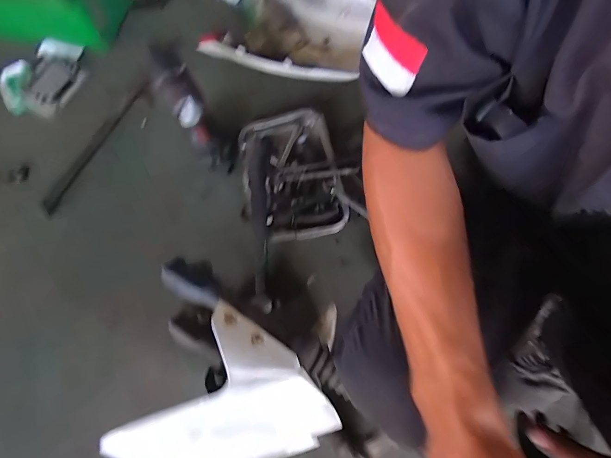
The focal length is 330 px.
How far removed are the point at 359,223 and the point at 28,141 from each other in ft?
3.67

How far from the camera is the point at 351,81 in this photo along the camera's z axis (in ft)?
2.59

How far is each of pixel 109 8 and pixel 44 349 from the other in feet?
3.30

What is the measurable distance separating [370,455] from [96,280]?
24.86 inches

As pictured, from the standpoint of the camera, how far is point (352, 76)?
0.78 meters

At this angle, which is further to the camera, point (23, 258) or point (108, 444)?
point (23, 258)

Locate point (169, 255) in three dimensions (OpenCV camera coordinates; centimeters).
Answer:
(-30.6, 5.9, 74.5)

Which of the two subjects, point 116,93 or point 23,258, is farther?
point 116,93

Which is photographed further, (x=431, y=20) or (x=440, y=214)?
(x=440, y=214)

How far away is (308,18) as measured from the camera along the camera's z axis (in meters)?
0.90

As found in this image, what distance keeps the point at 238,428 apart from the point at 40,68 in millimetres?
951

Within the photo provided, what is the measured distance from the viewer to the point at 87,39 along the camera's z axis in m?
1.06

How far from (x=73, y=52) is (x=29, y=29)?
7.80 inches

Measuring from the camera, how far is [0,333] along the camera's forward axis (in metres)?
0.63

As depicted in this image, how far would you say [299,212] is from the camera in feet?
2.35

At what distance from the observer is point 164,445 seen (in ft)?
1.32

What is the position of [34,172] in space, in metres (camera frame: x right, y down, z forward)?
(-0.667, -0.140, 0.816)

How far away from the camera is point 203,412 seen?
408 mm

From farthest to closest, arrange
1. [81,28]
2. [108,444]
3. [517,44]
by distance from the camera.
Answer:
1. [81,28]
2. [108,444]
3. [517,44]

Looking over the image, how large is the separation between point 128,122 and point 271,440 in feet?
2.62

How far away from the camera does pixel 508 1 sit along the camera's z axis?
0.18 meters

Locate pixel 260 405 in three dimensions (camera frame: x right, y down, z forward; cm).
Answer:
(-5.9, 23.3, 43.5)

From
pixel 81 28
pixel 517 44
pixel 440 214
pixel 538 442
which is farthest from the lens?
pixel 81 28
